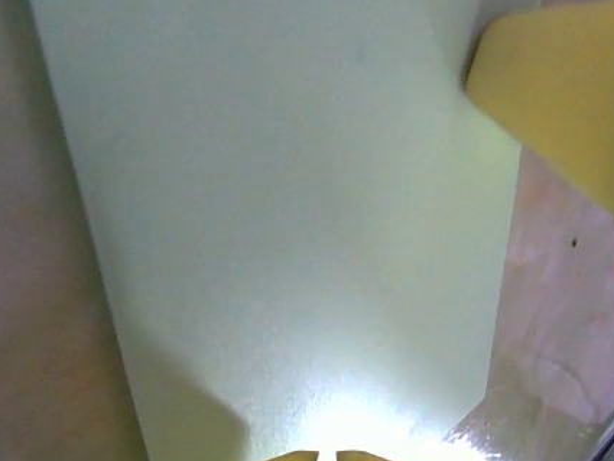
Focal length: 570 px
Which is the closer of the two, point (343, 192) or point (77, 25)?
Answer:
Point (77, 25)
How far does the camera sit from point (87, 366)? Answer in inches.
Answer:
Around 2.6 in
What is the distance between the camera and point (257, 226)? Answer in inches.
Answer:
Around 3.1 in
